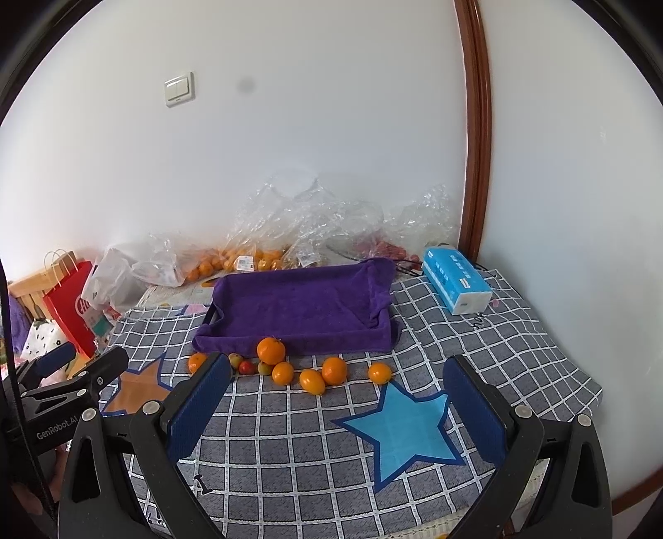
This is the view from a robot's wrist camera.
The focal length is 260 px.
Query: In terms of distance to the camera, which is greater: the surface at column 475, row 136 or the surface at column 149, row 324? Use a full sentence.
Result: Comparing the surface at column 149, row 324 and the surface at column 475, row 136, the more distant object is the surface at column 475, row 136.
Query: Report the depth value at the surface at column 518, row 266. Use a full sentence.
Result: The camera's distance to the surface at column 518, row 266 comes out to 52.8 centimetres.
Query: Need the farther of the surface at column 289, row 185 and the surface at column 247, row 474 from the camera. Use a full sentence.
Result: Looking at the surface at column 289, row 185 and the surface at column 247, row 474, the one further back is the surface at column 289, row 185.
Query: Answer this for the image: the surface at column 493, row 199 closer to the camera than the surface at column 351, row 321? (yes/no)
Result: no
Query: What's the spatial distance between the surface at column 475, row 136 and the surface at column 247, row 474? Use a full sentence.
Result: The Euclidean distance from the surface at column 475, row 136 to the surface at column 247, row 474 measures 85.6 centimetres.
